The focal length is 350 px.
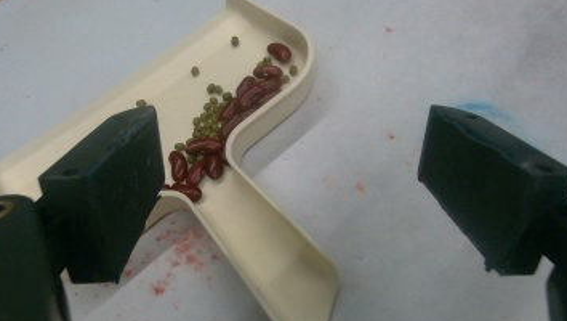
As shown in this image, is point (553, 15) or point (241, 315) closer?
point (241, 315)

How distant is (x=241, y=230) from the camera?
0.489ft

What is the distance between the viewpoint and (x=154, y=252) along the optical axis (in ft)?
0.497

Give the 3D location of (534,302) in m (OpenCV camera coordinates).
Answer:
(0.083, 0.047, 0.118)

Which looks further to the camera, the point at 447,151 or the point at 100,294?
the point at 100,294

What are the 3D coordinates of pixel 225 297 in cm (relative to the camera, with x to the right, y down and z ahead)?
(-2.3, 5.3, 13.6)

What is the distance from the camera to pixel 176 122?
0.614 ft

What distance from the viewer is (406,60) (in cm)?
18.1

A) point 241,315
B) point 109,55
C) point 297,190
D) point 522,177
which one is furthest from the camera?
point 109,55

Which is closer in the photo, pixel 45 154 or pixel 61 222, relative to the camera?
pixel 61 222

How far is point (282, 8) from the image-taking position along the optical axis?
22.2 centimetres

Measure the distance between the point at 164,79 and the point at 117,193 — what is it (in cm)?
14.6

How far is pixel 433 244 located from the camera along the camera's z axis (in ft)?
0.435

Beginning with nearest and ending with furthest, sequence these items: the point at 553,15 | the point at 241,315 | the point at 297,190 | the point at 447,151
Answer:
the point at 447,151, the point at 241,315, the point at 297,190, the point at 553,15

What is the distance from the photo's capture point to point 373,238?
138mm

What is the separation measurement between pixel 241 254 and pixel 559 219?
108 mm

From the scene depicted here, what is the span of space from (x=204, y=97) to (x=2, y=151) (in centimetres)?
12.9

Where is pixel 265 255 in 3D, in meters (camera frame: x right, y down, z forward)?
(-0.008, 0.038, 0.142)

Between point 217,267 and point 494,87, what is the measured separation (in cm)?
14.9

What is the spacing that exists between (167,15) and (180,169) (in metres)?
0.138

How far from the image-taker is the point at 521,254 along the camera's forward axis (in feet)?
0.234

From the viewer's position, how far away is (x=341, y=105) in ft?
0.570

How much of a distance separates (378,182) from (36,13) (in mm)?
312
